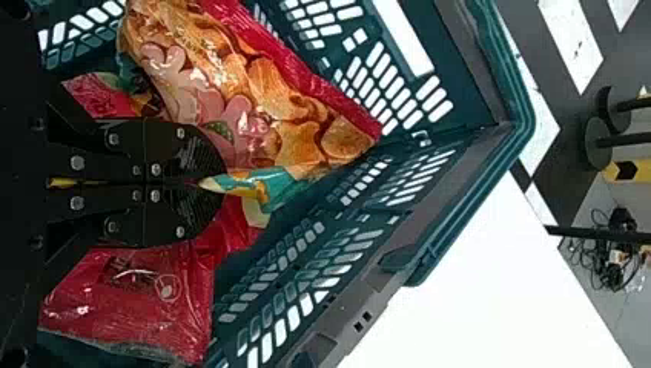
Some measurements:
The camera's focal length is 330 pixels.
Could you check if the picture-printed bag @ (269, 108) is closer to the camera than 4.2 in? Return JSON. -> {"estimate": false}
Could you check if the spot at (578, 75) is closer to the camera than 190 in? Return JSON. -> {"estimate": true}
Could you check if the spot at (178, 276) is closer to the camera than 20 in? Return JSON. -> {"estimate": true}
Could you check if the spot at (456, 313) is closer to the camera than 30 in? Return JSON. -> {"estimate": true}
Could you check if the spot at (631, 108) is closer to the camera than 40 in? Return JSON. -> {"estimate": false}
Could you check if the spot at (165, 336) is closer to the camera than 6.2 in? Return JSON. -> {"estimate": false}
